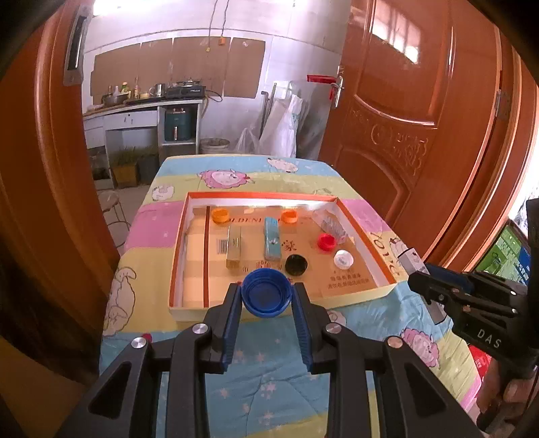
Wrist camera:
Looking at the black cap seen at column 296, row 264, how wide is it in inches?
around 1.2 inches
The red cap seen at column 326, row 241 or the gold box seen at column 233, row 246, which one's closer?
the gold box
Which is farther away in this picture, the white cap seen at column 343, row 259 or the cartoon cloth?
the white cap
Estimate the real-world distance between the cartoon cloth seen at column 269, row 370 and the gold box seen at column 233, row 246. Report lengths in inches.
around 6.5 inches
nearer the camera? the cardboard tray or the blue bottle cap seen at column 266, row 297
the blue bottle cap
